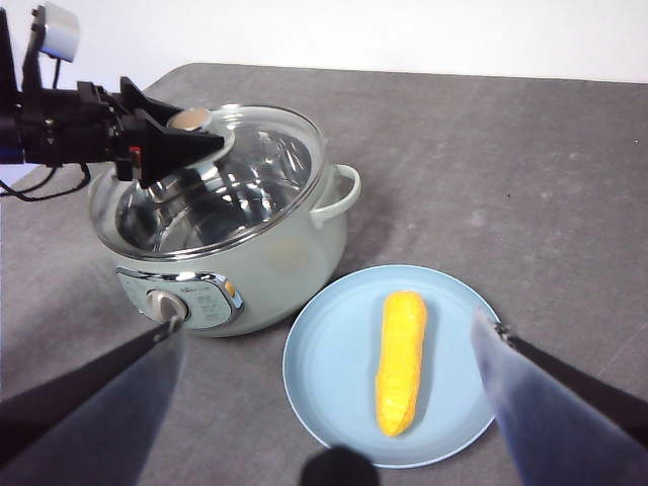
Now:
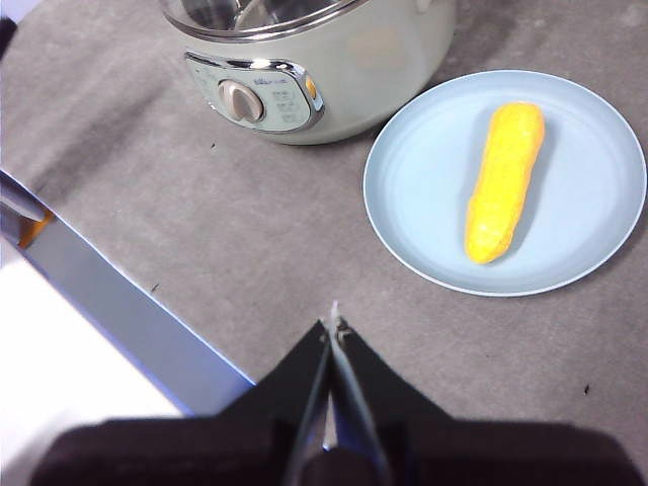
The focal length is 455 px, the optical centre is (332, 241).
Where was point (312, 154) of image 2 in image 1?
[234, 344]
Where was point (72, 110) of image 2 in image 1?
out of view
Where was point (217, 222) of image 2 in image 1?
hidden
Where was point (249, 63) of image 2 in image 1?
[176, 276]
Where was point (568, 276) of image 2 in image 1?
[466, 440]
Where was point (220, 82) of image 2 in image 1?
[148, 292]
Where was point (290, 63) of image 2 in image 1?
[212, 274]
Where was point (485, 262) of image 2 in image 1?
[396, 434]
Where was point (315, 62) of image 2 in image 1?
[234, 272]
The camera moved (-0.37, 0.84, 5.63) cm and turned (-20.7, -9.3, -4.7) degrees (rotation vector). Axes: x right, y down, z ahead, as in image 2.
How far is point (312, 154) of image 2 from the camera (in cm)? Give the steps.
Match in image 1: (234, 344)
Lens distortion: small
With the camera's turn undone = (234, 344) rotated by (20.7, 9.3, 4.7) degrees = (310, 172)
Parallax in y = 172 − 154 = 18 px
Pixels from centre = 172 − 241 = -69 px
Depth = (focal length × move down − pixels from centre × move ahead) / parallax = (455 × 0.84 − (-69) × 5.63) / 18 = (382.2 − (-388.47)) / 18 = 770.67 / 18 = 42.8 cm
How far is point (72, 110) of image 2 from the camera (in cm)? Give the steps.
Match in image 1: out of view, so can't triangulate
Depth ≈ 56.1 cm
